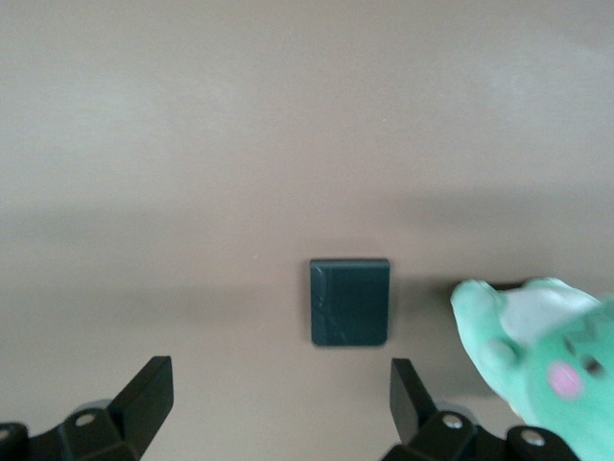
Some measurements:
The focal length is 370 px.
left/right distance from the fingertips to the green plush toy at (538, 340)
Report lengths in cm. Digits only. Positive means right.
15.6
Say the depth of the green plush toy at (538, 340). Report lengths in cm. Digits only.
23.1
